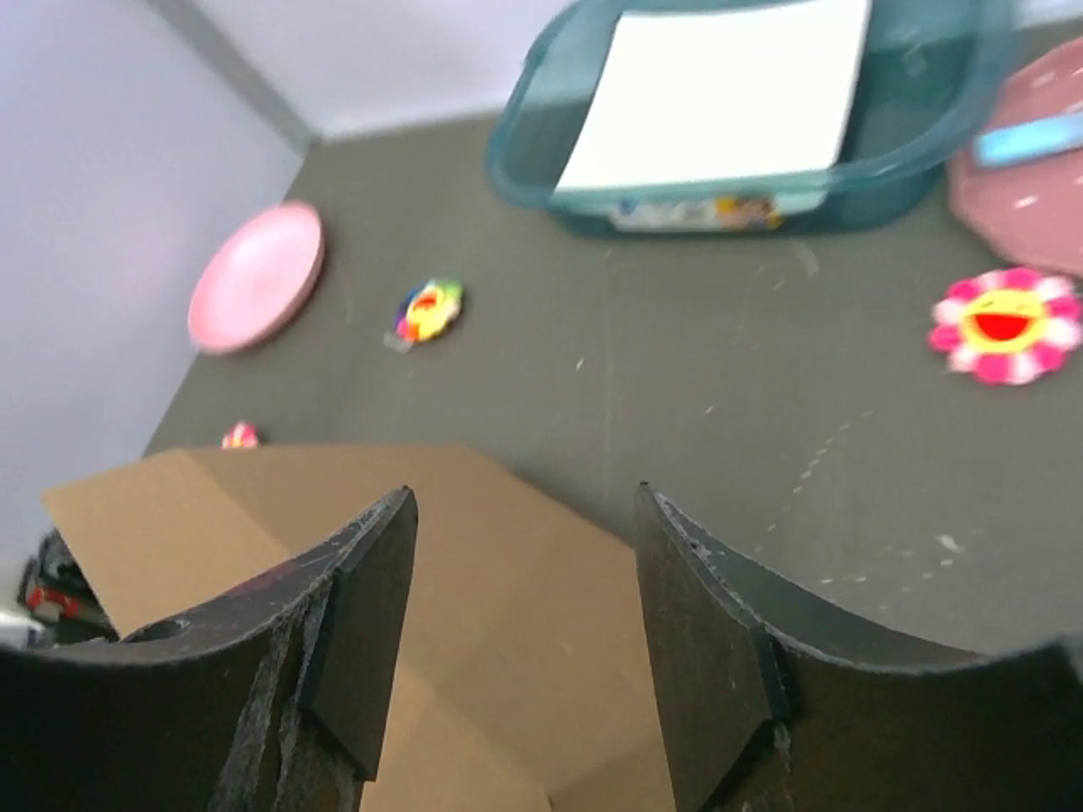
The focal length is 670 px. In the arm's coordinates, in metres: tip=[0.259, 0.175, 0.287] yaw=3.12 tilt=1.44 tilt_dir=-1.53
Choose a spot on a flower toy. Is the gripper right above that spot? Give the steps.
Flower toy: at (1006, 329)
Spot straight below the gripper: (758, 688)
Offset right in the picture ~ 0.171 m
Offset up in the picture ~ 0.173 m
Picture right, in the arm's axes = (cos(yaw), sin(yaw)) = (cos(3.12), sin(3.12)) = (-1.000, 0.022)
Picture up, in the arm's axes = (-sin(yaw), cos(yaw)) = (-0.022, -1.000)
Move = offset right * picture right + offset up * picture up = 0.171 * (-1.000, 0.022) + 0.173 * (-0.022, -1.000) = (-0.175, -0.169) m
Goal = tip + move = (0.259, 0.175) + (-0.175, -0.169) = (0.084, 0.006) m
Length of the move = sqrt((-0.175)**2 + (-0.169)**2) = 0.243 m
Lined up (within 0.02 m)? 0.243 >= 0.02, so no
